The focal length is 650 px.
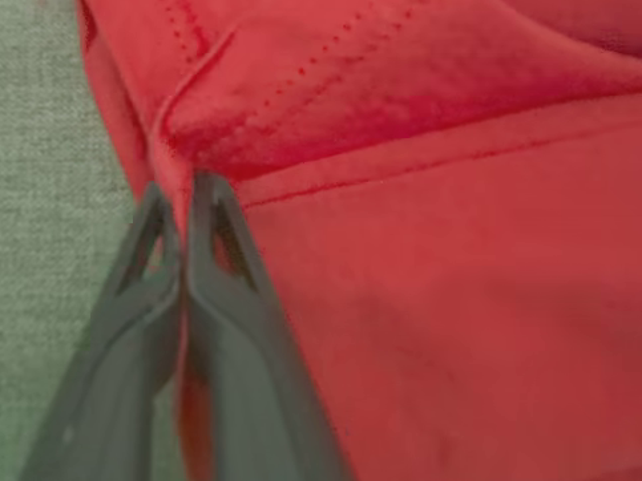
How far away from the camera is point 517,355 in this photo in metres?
0.11

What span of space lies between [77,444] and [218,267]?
0.03 meters

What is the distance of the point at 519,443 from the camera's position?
0.11m

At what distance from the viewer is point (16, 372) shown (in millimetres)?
99

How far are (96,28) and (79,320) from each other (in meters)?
0.06

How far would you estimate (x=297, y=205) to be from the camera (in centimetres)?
11.5

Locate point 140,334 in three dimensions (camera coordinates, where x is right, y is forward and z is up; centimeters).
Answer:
(-2.1, 7.6, -1.1)

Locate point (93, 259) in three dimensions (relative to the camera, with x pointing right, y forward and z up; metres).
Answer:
(-0.039, 0.108, -0.004)

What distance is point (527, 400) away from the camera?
11.4 centimetres

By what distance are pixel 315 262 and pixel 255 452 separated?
48 mm

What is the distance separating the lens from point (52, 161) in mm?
111

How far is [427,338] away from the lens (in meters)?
0.11

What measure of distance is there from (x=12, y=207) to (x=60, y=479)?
2.48 inches

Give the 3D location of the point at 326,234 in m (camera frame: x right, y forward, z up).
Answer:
(0.001, 0.113, 0.001)

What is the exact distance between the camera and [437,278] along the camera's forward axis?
112 millimetres

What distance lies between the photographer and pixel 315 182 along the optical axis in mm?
117
